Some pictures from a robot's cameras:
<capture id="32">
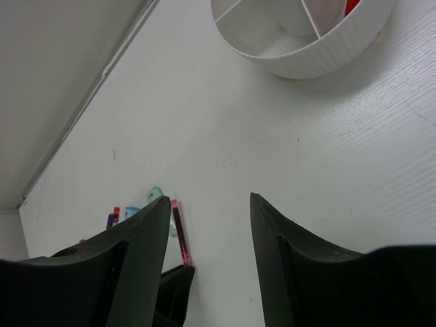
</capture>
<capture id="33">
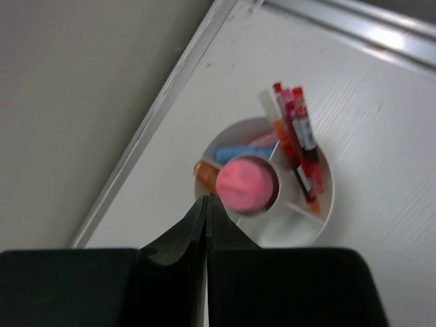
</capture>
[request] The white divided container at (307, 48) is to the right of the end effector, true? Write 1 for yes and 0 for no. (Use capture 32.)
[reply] 1
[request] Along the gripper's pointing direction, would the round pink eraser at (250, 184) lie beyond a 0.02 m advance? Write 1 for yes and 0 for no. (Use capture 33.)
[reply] 1
